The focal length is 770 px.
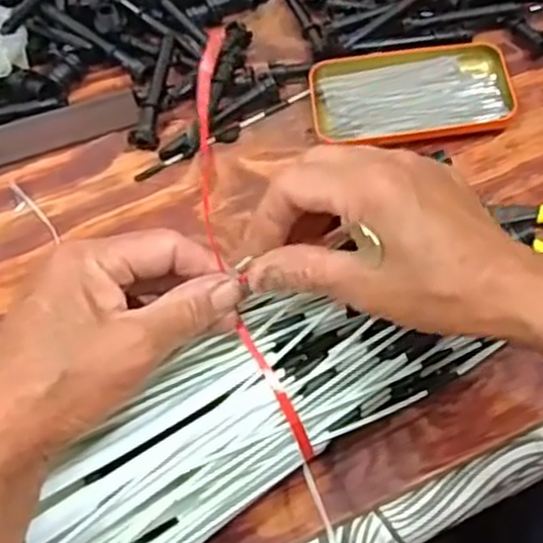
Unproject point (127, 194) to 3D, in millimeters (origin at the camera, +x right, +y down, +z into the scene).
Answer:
(-96, -55, 560)

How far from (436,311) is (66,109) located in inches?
14.94

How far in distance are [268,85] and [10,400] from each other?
1.011 ft

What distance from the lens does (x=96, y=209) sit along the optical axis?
557mm

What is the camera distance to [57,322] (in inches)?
13.70

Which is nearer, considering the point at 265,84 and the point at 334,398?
the point at 334,398

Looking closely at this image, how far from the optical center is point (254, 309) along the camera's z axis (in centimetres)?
41.7

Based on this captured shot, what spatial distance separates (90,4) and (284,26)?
0.498 feet

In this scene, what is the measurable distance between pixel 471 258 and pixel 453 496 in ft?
0.608

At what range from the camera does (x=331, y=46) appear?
581 millimetres

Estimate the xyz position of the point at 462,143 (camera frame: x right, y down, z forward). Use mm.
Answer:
(136, -92, 535)

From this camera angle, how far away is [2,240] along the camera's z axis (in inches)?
21.92

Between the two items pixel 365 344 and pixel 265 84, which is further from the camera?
pixel 265 84

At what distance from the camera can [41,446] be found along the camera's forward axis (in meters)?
0.342

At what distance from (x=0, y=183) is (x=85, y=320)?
0.270m

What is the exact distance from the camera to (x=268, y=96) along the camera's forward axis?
1.889 ft

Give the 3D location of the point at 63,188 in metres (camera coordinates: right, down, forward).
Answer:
(-0.141, -0.060, 0.569)

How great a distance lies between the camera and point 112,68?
613mm

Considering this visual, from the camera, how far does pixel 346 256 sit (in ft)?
1.151

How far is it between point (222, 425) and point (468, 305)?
0.448ft
